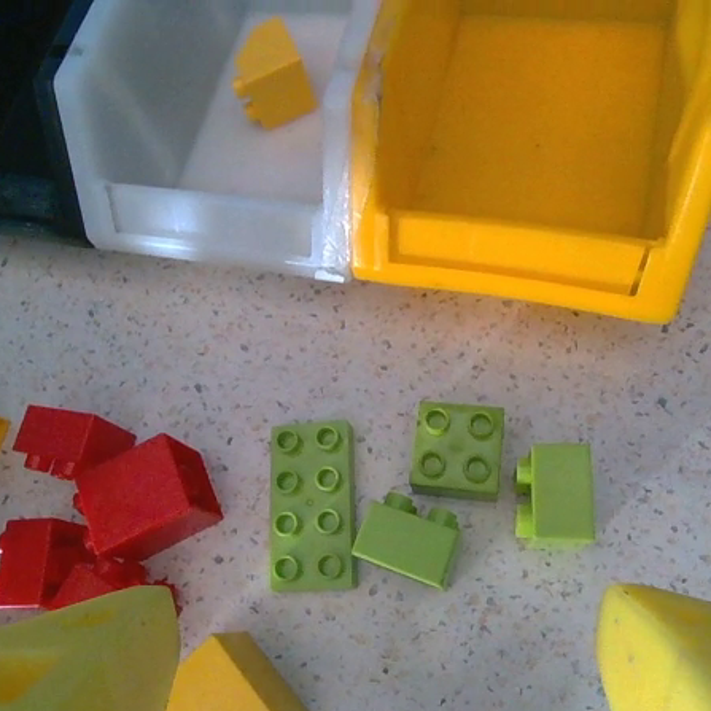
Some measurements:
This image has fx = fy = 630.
What's the offset between my fingertips and the yellow lego at 231,700, per axis of my own frame in cm?
Answer:
left 4.8, down 10.3, forward 6.4
To get my fingers lined up with the green legos at 312,505, which way and how far do I move sideways in cm?
Answer:
left 2.6
